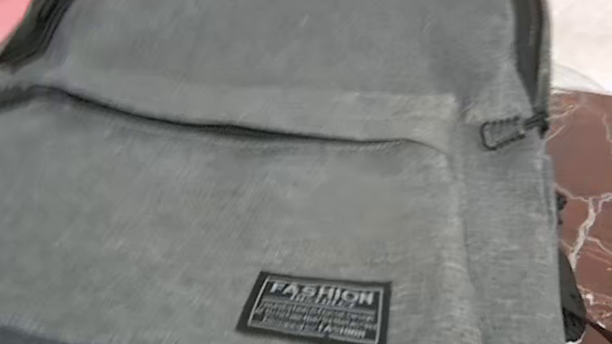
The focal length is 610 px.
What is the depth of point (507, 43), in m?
0.332
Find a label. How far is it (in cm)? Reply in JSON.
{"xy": [320, 311], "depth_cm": 20.4}
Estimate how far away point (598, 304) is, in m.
0.378
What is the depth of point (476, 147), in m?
0.305
